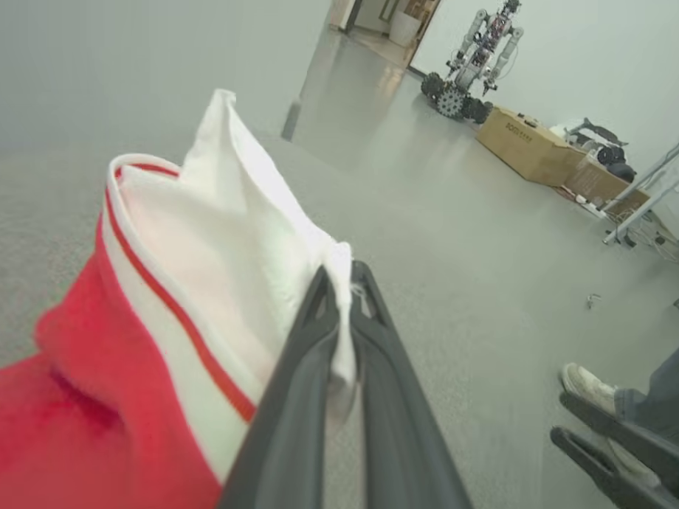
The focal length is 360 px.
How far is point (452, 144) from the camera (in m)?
2.20
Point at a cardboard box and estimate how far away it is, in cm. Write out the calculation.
Position in the image: (539, 156)
Edge pixels: (486, 121), (569, 175)
Size in pixels = √((569 − 486)² + (175 − 121)²) = 99 px
Actual size ≈ 63.7 cm
Depth = focal length × actual size / size in pixels = 360 × 63.7 / 99 = 231.6 cm
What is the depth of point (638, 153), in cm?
266.9
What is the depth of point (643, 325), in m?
1.29
